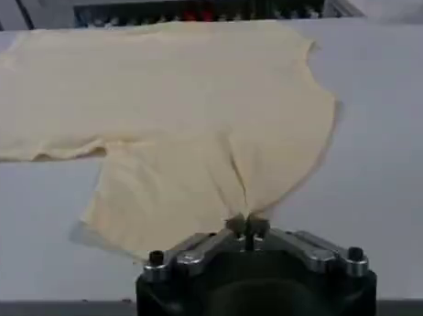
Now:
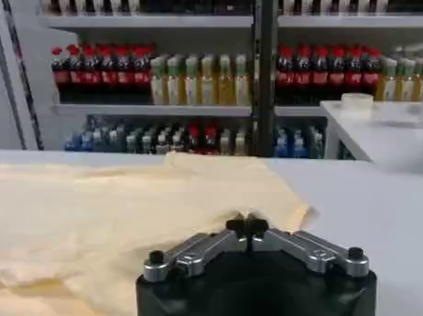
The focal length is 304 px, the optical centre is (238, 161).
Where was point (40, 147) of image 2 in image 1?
hidden
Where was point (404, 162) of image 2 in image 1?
[396, 17]
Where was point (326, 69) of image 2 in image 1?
out of view
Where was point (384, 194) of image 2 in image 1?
[376, 38]
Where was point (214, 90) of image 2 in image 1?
out of view
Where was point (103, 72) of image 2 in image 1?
out of view
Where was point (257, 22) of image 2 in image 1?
out of view
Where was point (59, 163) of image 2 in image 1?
[86, 36]
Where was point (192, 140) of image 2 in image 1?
hidden
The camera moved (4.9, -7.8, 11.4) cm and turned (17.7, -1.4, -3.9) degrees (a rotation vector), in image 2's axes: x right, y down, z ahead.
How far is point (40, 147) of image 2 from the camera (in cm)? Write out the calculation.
Match in image 1: hidden, so can't triangulate
Estimated depth ≈ 130.0 cm
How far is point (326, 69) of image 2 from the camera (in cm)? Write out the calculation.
Match in image 1: out of view, so can't triangulate
Estimated depth ≈ 125.1 cm
